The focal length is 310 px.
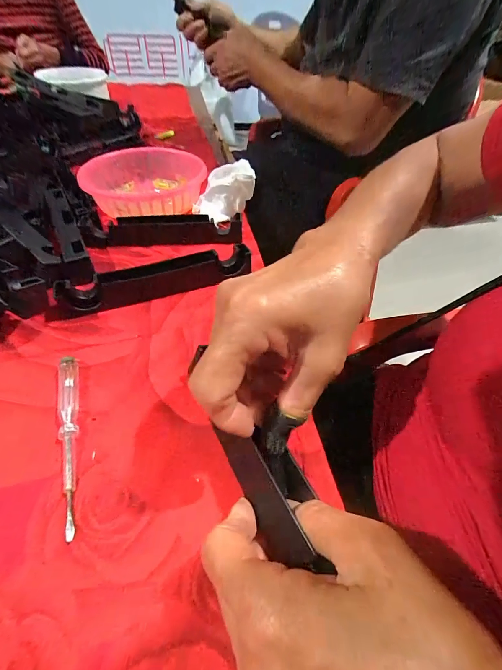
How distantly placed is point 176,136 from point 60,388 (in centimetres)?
64.1

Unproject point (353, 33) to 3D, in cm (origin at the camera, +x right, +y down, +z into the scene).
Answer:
(15.2, -45.0, 46.6)

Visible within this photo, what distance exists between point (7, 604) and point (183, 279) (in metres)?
0.27

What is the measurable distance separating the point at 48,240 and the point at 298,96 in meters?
0.47

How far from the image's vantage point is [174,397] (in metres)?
0.25

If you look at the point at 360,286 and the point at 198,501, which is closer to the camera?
the point at 360,286

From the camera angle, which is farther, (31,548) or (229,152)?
(229,152)

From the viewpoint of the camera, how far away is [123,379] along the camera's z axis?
0.26 metres

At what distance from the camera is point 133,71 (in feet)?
5.97

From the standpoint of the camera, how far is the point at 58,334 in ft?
0.95

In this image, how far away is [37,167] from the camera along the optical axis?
443 mm

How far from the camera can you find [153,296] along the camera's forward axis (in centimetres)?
33.0

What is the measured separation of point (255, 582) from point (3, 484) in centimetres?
18.1

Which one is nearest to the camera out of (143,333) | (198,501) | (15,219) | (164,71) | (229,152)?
(198,501)

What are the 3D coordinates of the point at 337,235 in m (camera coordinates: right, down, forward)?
(0.054, -0.062, 0.193)

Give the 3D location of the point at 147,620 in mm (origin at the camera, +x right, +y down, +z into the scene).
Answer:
(-54, 148, 161)

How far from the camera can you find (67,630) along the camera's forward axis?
15.7 cm

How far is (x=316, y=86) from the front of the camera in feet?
1.67

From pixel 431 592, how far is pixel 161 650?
13.4 cm

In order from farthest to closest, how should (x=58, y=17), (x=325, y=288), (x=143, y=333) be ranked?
1. (x=58, y=17)
2. (x=143, y=333)
3. (x=325, y=288)

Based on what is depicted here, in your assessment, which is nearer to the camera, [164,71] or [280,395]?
[280,395]

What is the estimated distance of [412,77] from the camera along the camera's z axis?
1.477ft

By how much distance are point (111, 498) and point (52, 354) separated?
0.467 feet
